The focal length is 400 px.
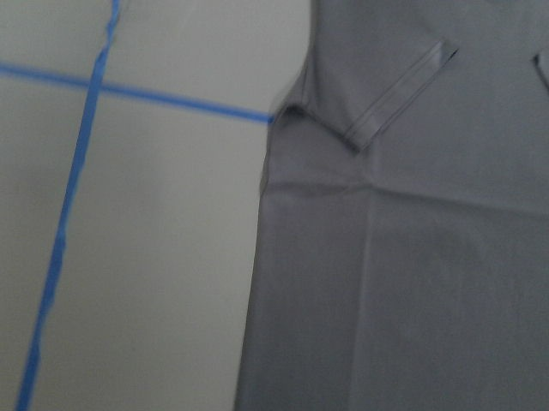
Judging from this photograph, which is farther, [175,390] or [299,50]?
[299,50]

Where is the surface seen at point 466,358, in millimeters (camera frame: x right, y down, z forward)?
(185, 146, 386)

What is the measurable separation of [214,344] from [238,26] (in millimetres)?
299

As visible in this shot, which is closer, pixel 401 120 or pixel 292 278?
pixel 292 278

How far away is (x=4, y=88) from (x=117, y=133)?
9.9 cm

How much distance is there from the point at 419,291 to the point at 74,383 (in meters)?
0.316

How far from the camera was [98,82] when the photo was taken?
35.5 centimetres

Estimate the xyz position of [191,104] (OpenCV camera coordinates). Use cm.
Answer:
(-7.7, -9.6, 36.9)

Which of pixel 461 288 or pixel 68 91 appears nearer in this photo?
pixel 68 91

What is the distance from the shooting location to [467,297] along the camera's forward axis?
1.300 ft

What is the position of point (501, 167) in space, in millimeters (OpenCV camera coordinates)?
(240, -43, 423)

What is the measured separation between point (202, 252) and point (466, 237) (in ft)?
0.862

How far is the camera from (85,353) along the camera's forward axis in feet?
1.068

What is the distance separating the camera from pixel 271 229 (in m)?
0.369

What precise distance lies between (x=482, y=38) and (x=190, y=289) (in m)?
0.411

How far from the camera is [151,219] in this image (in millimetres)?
349

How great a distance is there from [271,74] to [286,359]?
0.267m

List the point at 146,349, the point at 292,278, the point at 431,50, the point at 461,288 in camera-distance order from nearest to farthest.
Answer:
the point at 146,349 → the point at 292,278 → the point at 461,288 → the point at 431,50

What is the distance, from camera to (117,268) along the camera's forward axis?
0.339 metres

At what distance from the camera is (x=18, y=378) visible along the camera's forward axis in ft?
1.031

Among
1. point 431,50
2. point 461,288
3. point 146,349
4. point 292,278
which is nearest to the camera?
point 146,349

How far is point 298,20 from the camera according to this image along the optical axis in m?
0.402

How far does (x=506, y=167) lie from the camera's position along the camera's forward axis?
424mm
